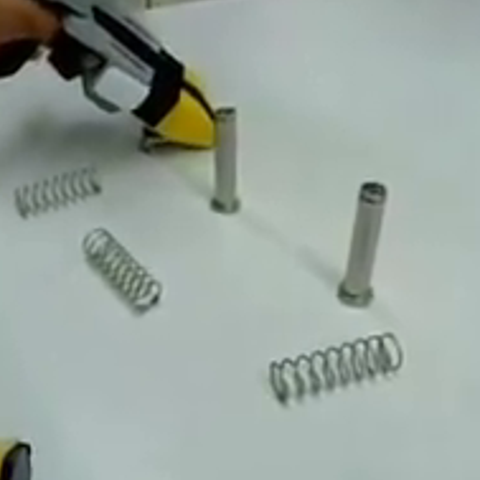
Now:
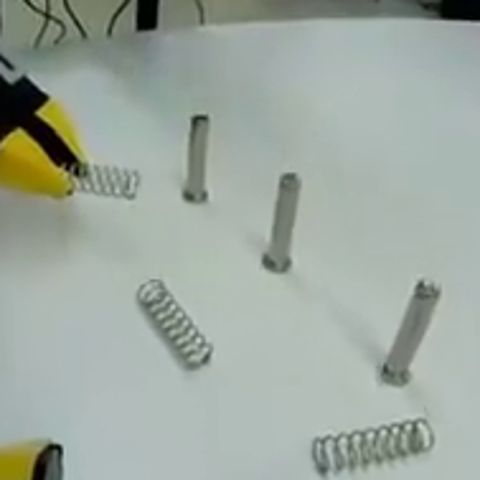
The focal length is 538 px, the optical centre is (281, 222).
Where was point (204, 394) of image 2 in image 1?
[155, 335]
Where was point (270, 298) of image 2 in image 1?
[220, 238]
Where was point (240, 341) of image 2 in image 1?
[190, 281]
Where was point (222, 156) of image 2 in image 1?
hidden
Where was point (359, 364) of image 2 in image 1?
[316, 290]
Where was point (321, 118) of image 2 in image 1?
[268, 74]
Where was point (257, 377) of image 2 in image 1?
[209, 312]
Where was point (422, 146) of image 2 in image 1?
[373, 88]
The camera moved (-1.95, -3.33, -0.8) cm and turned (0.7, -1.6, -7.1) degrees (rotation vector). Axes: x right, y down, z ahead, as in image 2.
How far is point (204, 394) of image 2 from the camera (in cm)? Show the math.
Match in image 1: (155, 335)
Lens distortion: too large to triangulate
Depth by eye ≈ 23.2 cm
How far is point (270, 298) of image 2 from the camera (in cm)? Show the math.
Match in image 1: (220, 238)
Lens distortion: small
Without the rotation = (220, 238) rotated by (-0.7, 1.6, 7.1) degrees = (233, 238)
Disparity in y = 238 − 298 = -60 px
Pixels from centre = 238 − 222 = 16 px
Depth = (focal length × move down − pixels from centre × move ahead) / disparity = (538 × (-3.33) − 16 × (-0.8)) / (-60) = (-1791.54 − (-12.8)) / (-60) = -1778.74 / (-60) = 29.6 cm
